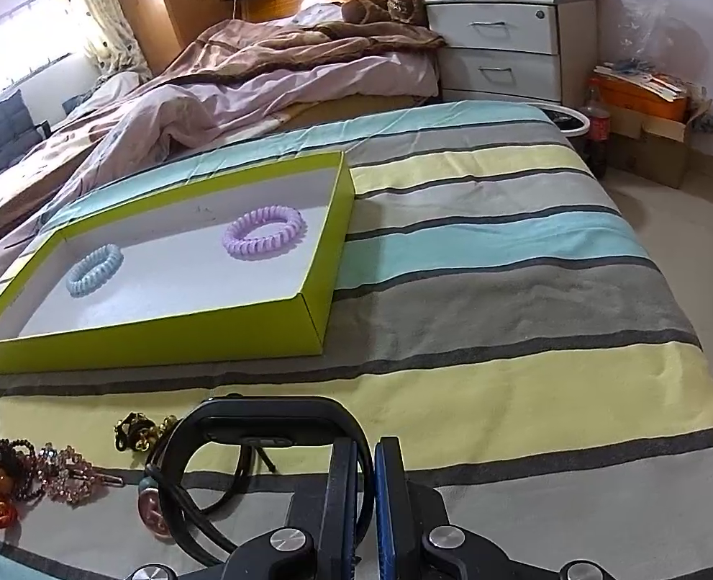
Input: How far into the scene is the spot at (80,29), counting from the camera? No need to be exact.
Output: It's about 214cm away.
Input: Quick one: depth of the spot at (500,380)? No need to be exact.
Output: I'd estimate 16cm.
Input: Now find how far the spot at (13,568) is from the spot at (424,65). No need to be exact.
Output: It's about 135cm.
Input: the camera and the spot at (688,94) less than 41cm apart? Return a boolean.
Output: false
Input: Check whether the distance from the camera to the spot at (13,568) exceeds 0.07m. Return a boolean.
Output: true
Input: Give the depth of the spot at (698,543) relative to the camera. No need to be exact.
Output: The camera is 9cm from the spot at (698,543).
